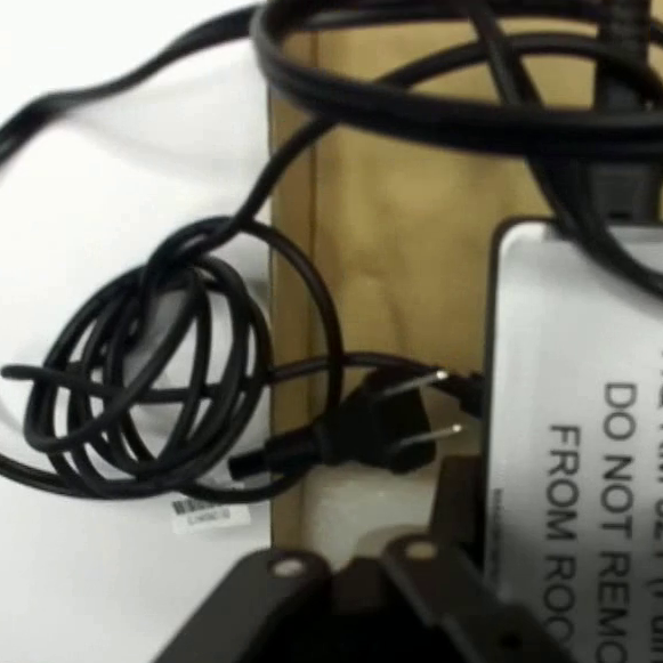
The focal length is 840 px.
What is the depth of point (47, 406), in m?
0.253
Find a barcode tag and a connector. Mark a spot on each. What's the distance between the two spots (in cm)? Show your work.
Barcode tag: at (200, 515), depth: about 28.7 cm
Connector: at (372, 431), depth: about 26.4 cm
Offset across the image: about 6.7 cm
Depth offset = 28.7 - 26.4 = 2.3 cm
Total distance = sqrt(offset across the image^2 + depth offset^2) = sqrt(6.7^2 + 2.3^2) = 7.1 cm
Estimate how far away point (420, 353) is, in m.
0.257
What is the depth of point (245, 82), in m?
0.226
